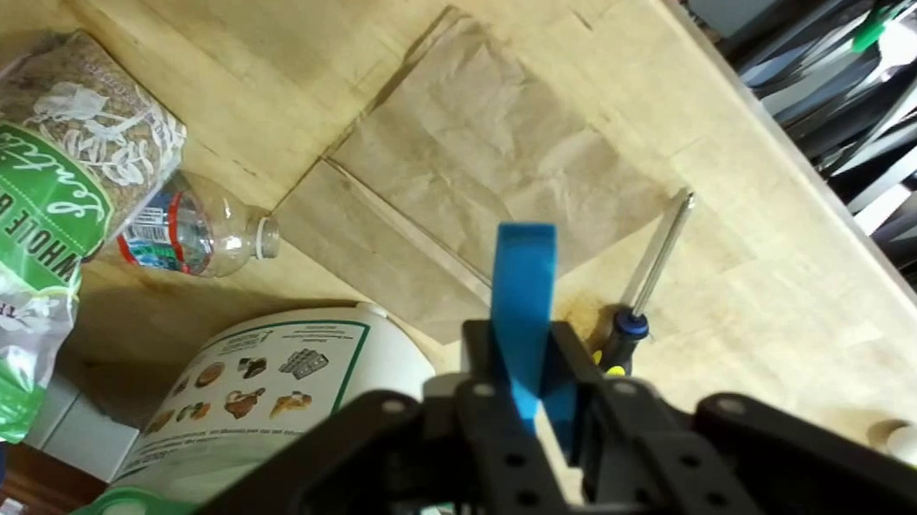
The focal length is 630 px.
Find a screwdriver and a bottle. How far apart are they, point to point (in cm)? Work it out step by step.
Screwdriver: at (650, 286), depth ≈ 39.3 cm
Bottle: at (204, 234), depth ≈ 38.4 cm
Difference in the image plane ≈ 27.5 cm
Depth difference = 39.3 - 38.4 = 0.9 cm
Straight-line distance = sqrt(difference in the image plane^2 + depth difference^2) = sqrt(27.5^2 + 0.9^2) = 27.5 cm
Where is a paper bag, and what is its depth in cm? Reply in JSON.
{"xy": [507, 156], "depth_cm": 35.0}
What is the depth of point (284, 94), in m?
0.35
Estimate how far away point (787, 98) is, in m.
0.47
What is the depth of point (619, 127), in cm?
32.5
